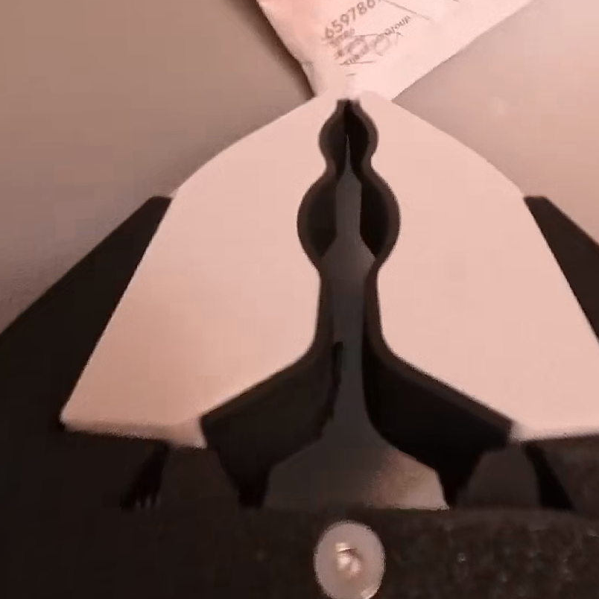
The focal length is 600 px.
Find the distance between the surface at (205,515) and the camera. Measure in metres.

0.060

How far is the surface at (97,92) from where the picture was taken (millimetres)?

143

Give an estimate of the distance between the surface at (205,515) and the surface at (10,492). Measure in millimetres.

21

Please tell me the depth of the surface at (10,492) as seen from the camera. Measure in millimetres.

68

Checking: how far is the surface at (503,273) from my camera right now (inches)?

3.2

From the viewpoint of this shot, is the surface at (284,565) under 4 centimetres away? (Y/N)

N

